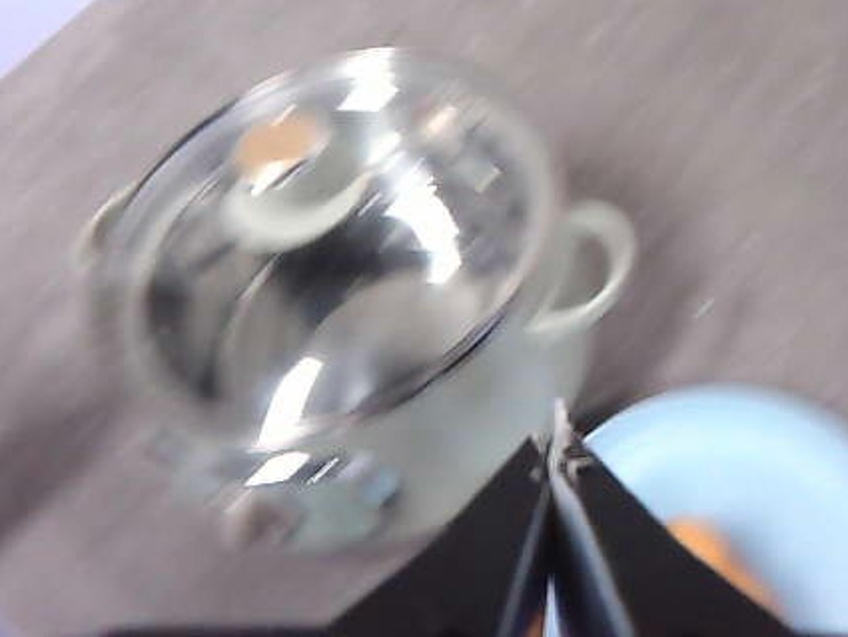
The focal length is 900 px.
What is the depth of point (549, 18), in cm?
73.9
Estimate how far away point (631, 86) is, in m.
0.673
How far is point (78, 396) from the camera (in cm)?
59.5
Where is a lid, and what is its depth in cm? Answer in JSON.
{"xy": [292, 320], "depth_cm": 56.0}
